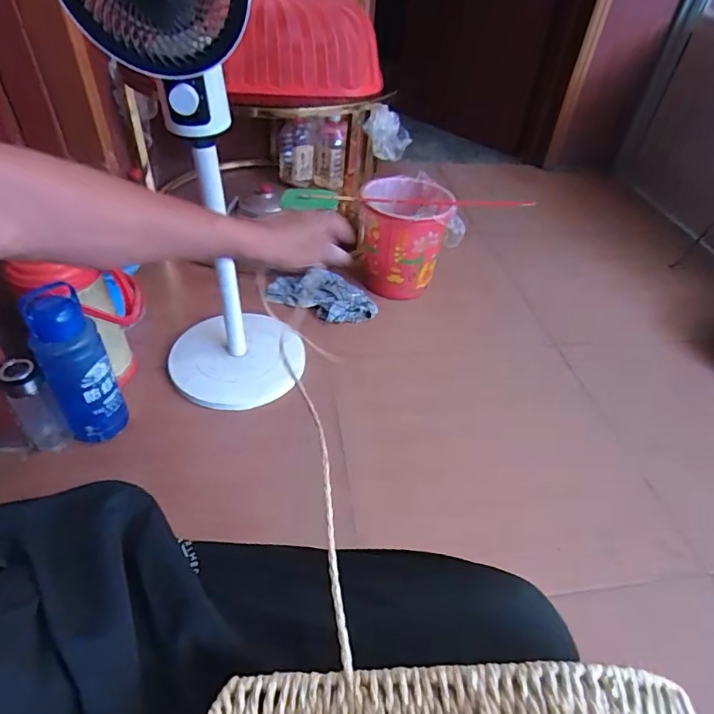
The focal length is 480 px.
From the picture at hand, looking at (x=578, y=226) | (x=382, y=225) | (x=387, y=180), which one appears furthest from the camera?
(x=578, y=226)

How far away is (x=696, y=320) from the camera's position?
1324 mm

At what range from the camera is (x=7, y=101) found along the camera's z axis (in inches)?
38.45

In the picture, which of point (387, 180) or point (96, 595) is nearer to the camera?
point (96, 595)

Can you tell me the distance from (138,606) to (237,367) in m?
0.777

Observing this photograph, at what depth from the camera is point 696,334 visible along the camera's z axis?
1.307 meters

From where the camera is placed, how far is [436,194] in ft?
4.171

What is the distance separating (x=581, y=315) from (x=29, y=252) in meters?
1.385

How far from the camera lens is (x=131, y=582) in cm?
32.4

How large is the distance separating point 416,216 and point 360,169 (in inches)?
19.13

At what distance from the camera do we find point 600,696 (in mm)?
233

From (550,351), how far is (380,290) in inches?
18.78

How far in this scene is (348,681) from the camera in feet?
0.830

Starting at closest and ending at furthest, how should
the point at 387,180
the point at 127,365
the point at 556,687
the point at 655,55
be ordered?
the point at 556,687
the point at 127,365
the point at 387,180
the point at 655,55

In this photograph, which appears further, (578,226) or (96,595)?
(578,226)

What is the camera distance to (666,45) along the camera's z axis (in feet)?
6.954

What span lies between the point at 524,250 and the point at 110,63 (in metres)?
1.308

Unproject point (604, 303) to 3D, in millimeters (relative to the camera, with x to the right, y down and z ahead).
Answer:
(745, -162, 1441)

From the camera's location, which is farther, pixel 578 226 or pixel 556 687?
pixel 578 226

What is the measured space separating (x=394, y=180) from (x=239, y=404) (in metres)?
0.754

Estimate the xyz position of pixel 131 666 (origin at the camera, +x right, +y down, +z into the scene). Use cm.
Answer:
(-13.9, 19.1, 29.6)

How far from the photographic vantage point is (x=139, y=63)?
0.608m

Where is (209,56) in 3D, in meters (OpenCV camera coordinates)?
(-0.186, -0.377, 0.602)
